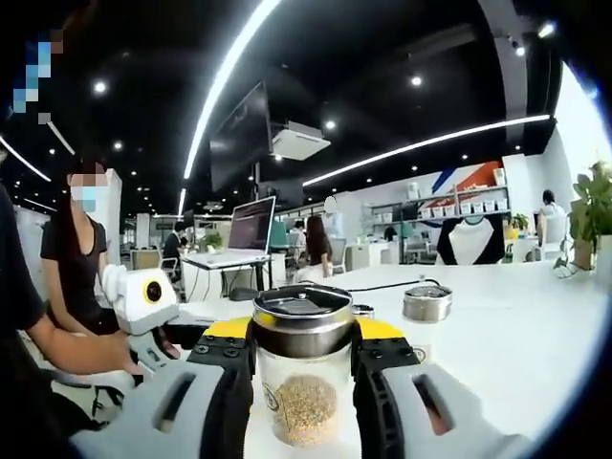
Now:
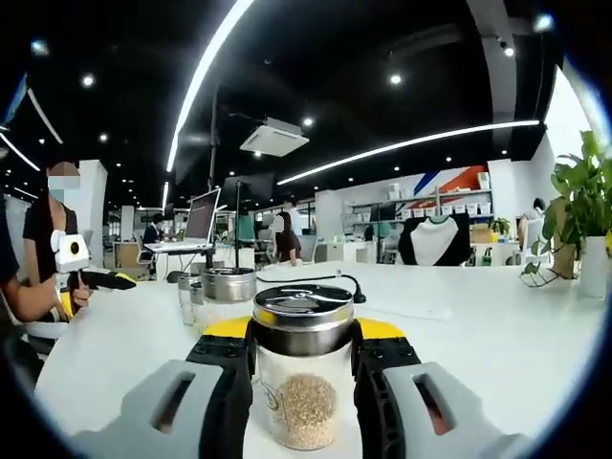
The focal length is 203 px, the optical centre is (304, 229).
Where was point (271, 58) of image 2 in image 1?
[291, 62]
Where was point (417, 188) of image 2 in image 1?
[435, 187]
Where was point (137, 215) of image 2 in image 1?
[152, 222]
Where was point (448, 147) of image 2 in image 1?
[463, 145]
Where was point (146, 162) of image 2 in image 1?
[163, 169]
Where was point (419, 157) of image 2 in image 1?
[435, 156]
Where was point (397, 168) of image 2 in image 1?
[414, 168]
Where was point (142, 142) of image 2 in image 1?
[157, 149]
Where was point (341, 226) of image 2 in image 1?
[361, 227]
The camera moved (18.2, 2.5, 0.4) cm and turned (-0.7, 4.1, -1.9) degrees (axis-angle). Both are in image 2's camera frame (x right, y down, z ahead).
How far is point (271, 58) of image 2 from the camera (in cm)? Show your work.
In image 1: (291, 62)
Lens distortion: too large to triangulate
Depth ≈ 180.2 cm
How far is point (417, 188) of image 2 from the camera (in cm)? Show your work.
In image 1: (435, 187)
Lens distortion: too large to triangulate
Depth ≈ 457.9 cm
